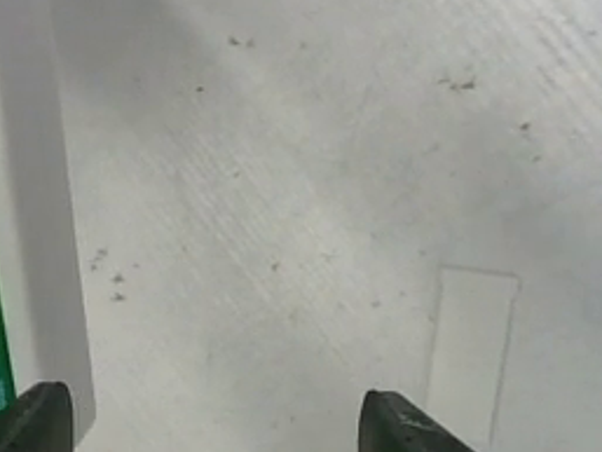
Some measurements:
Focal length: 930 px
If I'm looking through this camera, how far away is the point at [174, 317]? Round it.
Approx. 36 cm.

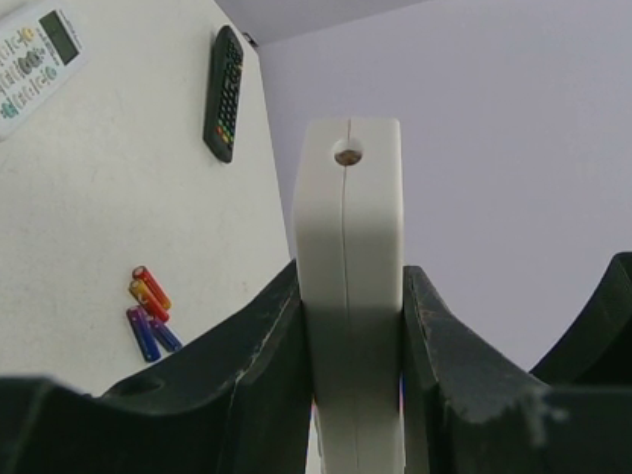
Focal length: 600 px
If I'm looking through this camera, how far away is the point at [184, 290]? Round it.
Approx. 54 cm.

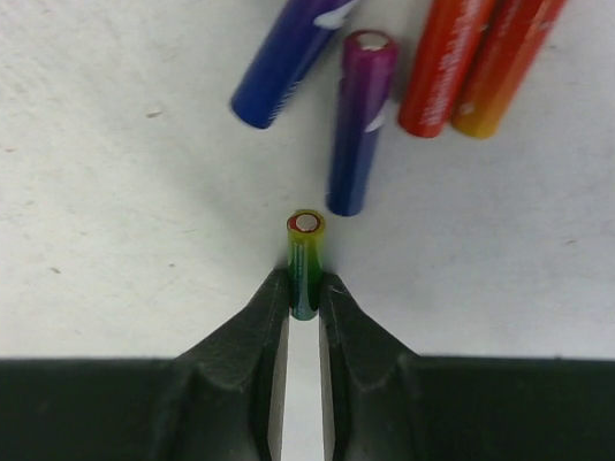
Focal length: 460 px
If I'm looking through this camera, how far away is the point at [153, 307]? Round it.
Approx. 17 cm.

